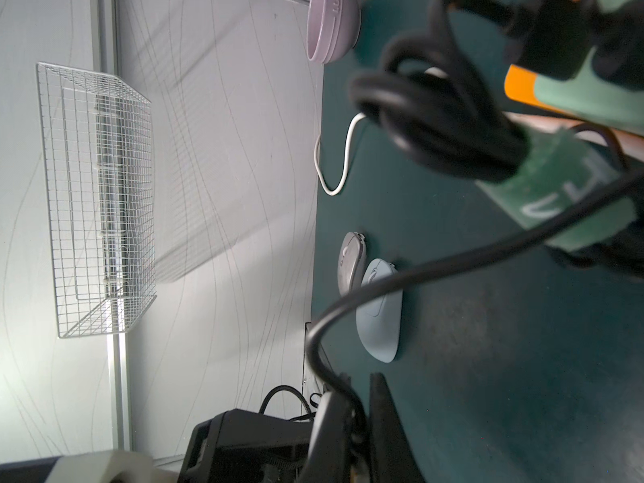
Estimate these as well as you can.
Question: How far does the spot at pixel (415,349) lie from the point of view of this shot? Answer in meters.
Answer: 0.254 m

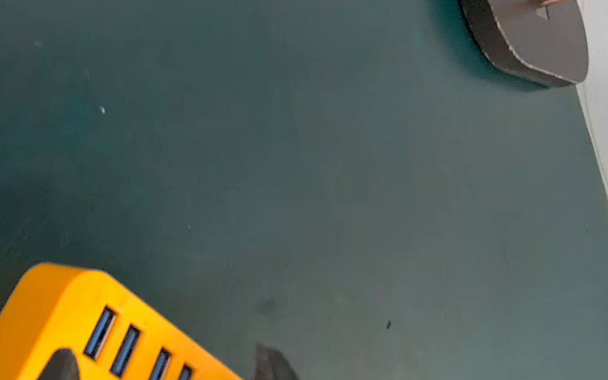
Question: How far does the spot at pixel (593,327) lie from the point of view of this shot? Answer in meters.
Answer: 0.509 m

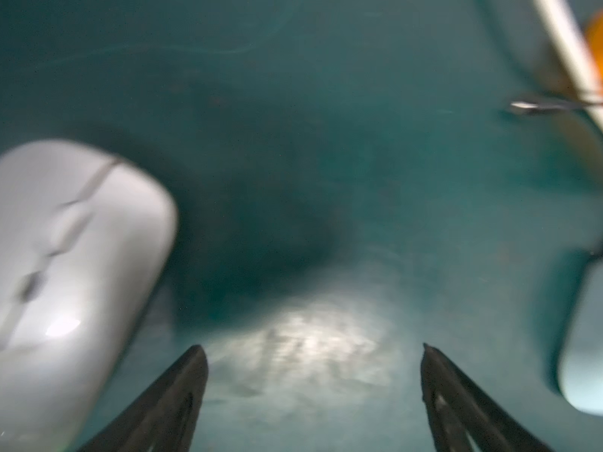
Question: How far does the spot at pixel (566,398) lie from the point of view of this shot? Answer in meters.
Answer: 0.187 m

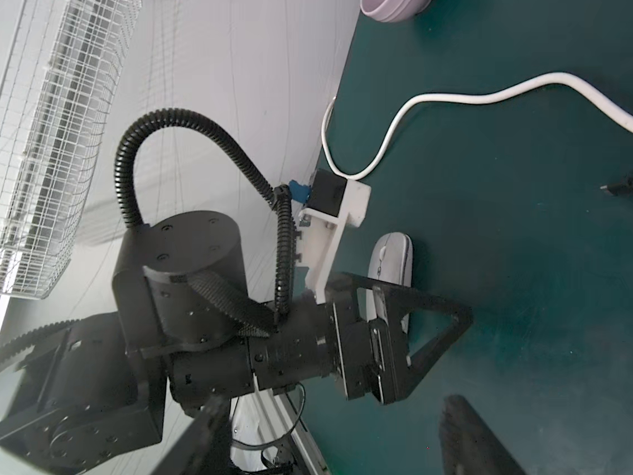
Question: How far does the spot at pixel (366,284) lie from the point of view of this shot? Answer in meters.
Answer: 0.254 m

